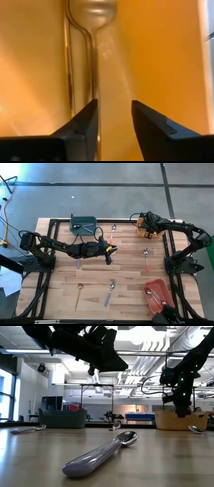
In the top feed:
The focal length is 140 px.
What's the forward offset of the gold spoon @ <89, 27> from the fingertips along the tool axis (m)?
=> Something like 0.041 meters.
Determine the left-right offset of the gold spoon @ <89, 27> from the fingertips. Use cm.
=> It comes to 2.4 centimeters to the left.
